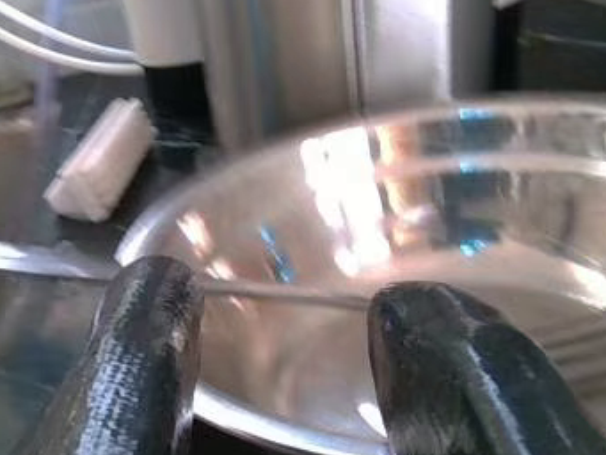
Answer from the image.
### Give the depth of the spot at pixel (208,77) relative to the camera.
28.2 centimetres

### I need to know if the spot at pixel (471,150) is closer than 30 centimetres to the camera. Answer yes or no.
yes

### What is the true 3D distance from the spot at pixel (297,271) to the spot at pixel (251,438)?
7.9 centimetres

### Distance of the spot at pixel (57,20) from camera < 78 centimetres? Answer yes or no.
yes

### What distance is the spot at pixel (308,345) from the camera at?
20.4 centimetres

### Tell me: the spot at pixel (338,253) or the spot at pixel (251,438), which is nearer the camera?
the spot at pixel (251,438)

